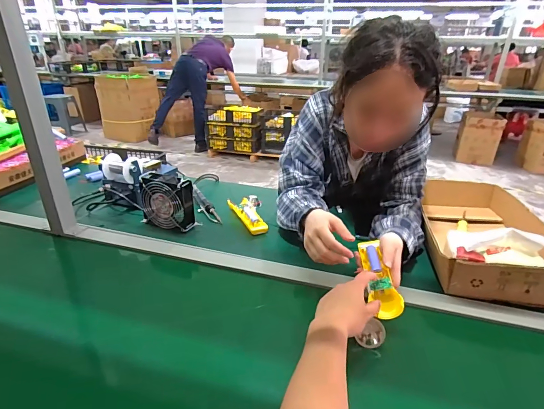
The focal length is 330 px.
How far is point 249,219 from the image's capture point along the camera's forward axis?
2.608 feet

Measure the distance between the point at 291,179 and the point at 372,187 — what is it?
225 millimetres

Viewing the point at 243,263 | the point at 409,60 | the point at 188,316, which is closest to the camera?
the point at 409,60

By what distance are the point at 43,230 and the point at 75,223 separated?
7.9 cm

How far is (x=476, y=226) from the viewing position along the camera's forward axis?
0.812 metres

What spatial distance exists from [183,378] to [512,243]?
0.697 meters

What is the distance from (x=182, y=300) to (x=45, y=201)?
0.360 metres

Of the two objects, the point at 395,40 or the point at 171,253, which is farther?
the point at 171,253

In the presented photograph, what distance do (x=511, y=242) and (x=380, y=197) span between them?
328 mm

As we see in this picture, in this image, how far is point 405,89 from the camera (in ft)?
1.917

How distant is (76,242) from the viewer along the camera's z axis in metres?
0.746

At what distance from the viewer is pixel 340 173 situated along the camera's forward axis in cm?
87.7

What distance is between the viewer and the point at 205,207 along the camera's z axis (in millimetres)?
863

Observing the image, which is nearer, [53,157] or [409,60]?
[409,60]

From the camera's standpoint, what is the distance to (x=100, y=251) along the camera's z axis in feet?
2.397

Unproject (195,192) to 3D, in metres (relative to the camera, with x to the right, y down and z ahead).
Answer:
(-0.210, -0.034, 0.924)

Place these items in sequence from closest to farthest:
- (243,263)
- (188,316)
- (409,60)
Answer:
1. (409,60)
2. (243,263)
3. (188,316)

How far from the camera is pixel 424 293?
0.594 m

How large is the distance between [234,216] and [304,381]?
548mm

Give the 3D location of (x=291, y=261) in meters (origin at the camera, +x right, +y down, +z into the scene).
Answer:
(0.041, 0.117, 0.695)

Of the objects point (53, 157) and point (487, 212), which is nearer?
point (53, 157)

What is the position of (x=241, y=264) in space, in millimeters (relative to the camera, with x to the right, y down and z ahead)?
(-62, 122, 679)

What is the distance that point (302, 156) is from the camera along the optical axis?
0.819m
